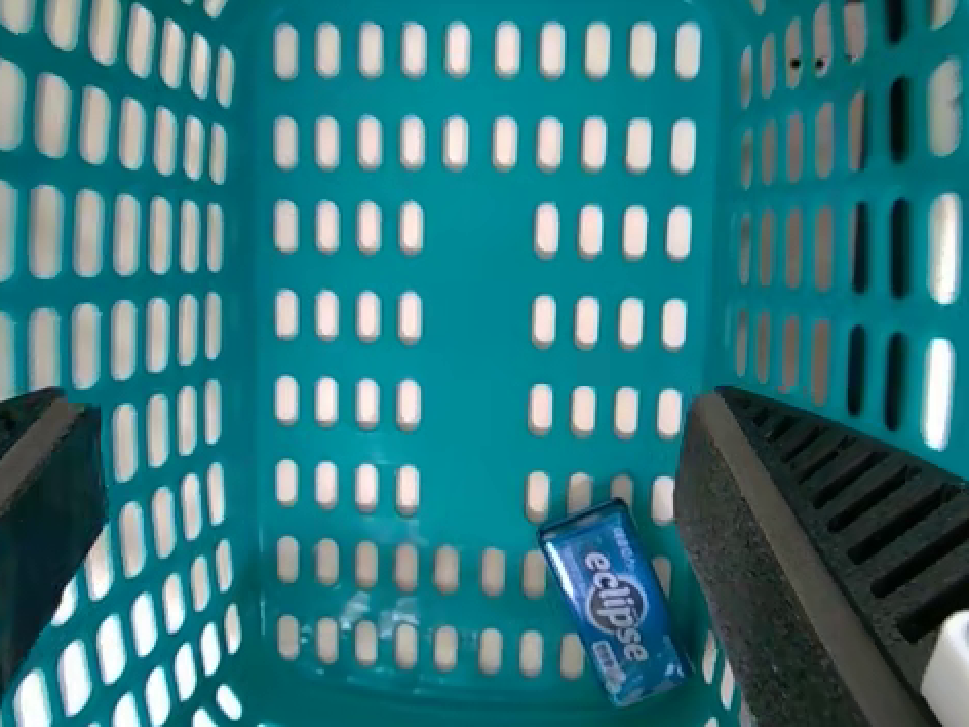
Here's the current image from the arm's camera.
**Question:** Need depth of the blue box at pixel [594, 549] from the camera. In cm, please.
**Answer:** About 32.4 centimeters

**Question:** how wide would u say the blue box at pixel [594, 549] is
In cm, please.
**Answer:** About 3.6 centimeters

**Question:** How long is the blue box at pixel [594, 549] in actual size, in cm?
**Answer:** About 7.9 centimeters

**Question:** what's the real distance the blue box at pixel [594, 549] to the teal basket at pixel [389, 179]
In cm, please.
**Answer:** About 17.4 centimeters

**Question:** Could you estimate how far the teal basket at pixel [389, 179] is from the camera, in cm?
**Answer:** About 33.6 centimeters

